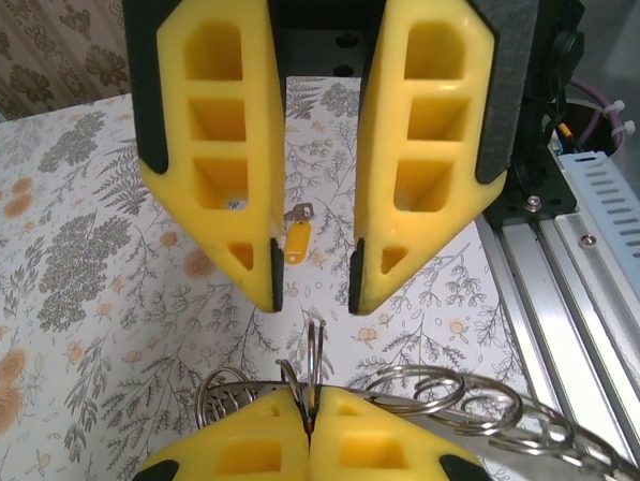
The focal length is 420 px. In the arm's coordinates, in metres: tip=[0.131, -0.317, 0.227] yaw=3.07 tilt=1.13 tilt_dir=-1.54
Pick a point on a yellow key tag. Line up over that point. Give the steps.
Yellow key tag: at (300, 230)
Going straight down, the gripper lands: below the image
Error right in the image ≈ -0.051 m
Error up in the image ≈ 0.240 m
Image right, in the arm's axes = (cos(yaw), sin(yaw)) = (cos(3.07), sin(3.07)) = (-0.997, 0.072)
Image up, in the arm's axes = (-sin(yaw), cos(yaw)) = (-0.072, -0.997)
Move = error right × image right + error up × image up = -0.051 × (-0.997, 0.072) + 0.240 × (-0.072, -0.997) = (0.034, -0.243) m
New position = tip + move = (0.131, -0.317) + (0.034, -0.243) = (0.165, -0.560) m
Length of the move = √(0.034² + (-0.243)²) = 0.245 m
Lined up before the move (within 0.02 m)? 0.245 ≥ 0.02, so no
